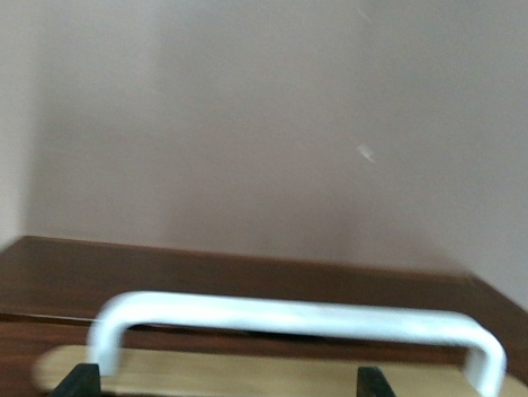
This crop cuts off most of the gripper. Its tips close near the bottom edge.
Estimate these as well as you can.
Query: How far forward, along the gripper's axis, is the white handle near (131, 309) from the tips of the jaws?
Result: 0.7cm
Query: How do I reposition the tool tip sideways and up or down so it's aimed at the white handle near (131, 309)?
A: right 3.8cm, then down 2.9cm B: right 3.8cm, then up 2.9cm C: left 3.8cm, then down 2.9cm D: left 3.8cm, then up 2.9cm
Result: D
